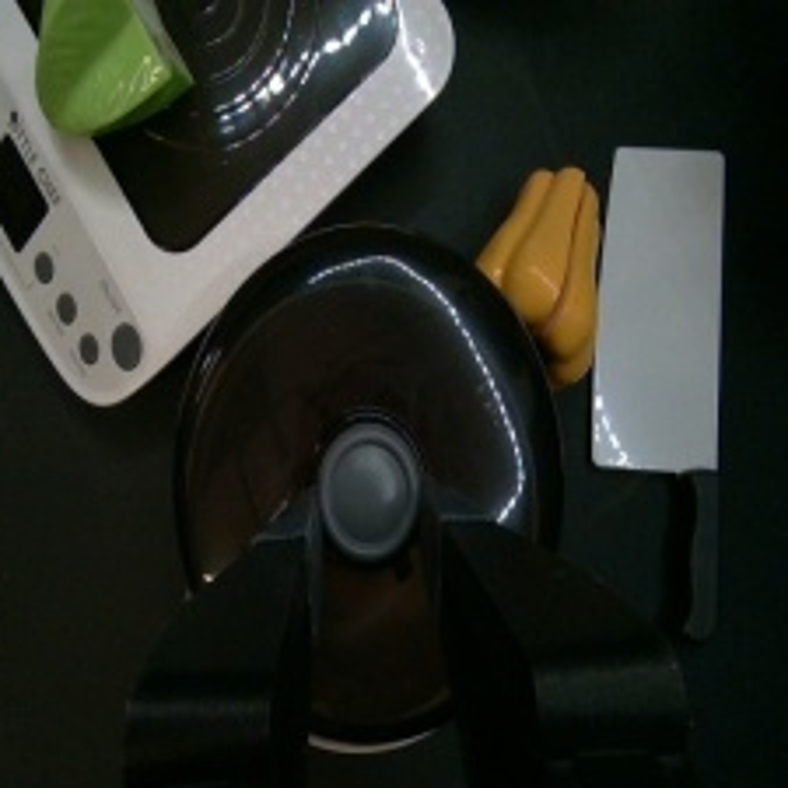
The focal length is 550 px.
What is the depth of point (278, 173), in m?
0.214
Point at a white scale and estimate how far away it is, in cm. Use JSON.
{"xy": [173, 159], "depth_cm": 21.6}
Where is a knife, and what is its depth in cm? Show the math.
Pixel: (660, 299)
Edge pixels: (593, 392), (715, 394)
Apparent span = √((715 − 593)² + (394 − 392)²) = 122 px
Real span ≈ 5.3 cm
Distance = focal length × real span ÷ apparent span = 550 × 5.3 ÷ 122 = 23.9 cm
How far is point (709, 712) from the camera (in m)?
0.231
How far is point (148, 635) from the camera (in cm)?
24.6
